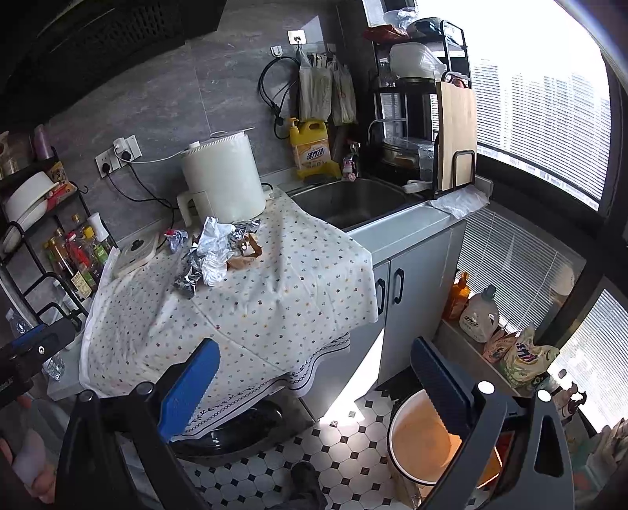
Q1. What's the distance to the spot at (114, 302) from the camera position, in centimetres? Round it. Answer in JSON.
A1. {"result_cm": 49}

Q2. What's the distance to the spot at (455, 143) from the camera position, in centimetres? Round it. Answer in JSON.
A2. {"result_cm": 49}

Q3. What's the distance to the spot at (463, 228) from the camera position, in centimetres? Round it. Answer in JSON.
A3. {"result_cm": 63}

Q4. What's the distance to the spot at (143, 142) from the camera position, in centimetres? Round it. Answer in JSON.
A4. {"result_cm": 58}

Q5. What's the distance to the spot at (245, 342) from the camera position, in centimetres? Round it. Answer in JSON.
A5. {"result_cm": 43}

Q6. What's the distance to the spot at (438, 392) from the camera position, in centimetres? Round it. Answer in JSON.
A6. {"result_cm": 8}

